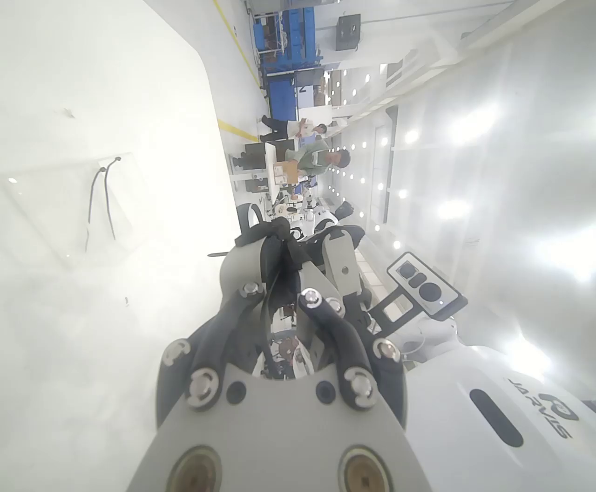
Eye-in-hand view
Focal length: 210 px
**Say the depth of point x=493, y=85. Use metres.**
3.31 meters

**What is the distance between the camera and point x=365, y=363 (metres)?**
0.06 meters

**Calculate the distance from point x=102, y=481 to point x=493, y=85. Use metres.**
5.41 meters

**the camera and point x=58, y=55 less than 0.16 meters apart? True or false?**
false

**Distance of point x=102, y=481 from the lens (metres)?**
0.21 meters

**For this image, determine the depth of point x=479, y=166. Use metres.**
3.57 meters

**What's the 3D distance point x=479, y=166 to point x=260, y=186 (metres)?**
3.80 meters

**does point x=465, y=44 sit closer to the lens than point x=260, y=186 does
True or false?**
false

